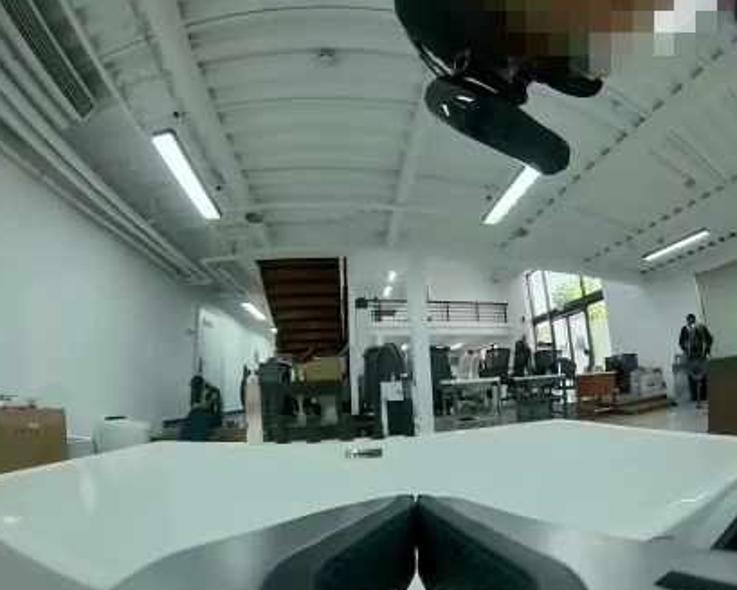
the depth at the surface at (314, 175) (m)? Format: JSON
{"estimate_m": 2.861}

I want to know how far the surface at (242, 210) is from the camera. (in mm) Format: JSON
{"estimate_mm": 2949}

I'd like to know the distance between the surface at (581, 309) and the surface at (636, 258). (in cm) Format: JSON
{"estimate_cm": 147.4}

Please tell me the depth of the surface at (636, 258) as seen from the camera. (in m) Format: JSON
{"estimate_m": 3.643}

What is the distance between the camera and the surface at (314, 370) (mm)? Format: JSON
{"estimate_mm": 3220}

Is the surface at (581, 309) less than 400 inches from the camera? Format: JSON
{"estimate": true}

